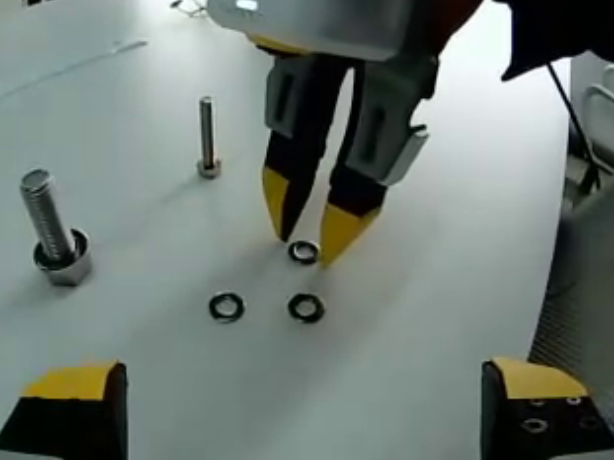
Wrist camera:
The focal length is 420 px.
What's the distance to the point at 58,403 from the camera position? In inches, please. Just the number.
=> 3.3
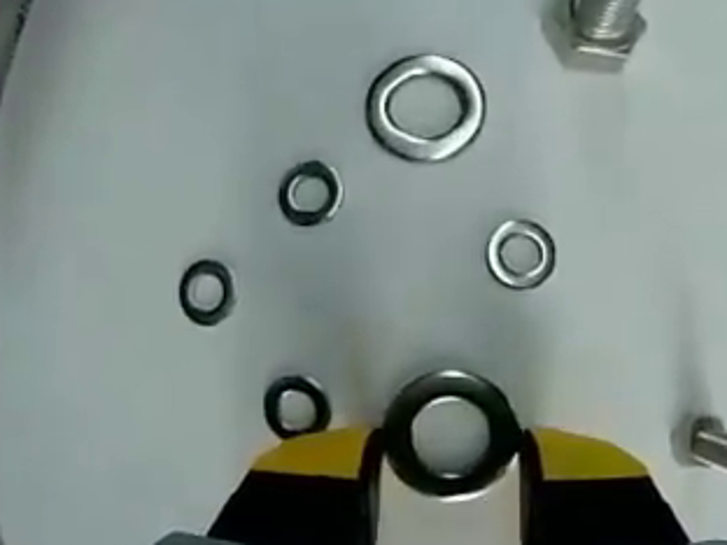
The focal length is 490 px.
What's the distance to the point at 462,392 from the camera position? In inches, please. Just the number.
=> 4.9
